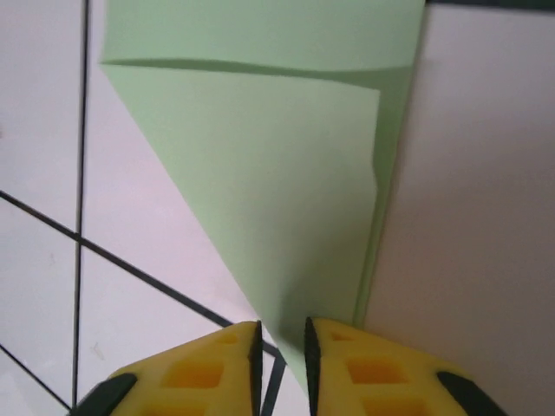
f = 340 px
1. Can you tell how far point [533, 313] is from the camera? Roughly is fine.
0.07 metres
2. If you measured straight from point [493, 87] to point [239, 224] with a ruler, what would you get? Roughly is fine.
0.07 metres
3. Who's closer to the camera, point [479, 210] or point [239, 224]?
Point [479, 210]
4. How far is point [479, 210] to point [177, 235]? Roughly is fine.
0.09 metres
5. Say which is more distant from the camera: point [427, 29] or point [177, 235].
Point [177, 235]
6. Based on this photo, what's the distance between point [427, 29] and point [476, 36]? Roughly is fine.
0.01 metres
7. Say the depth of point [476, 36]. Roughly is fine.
0.07 metres
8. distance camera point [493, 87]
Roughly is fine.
0.07 metres
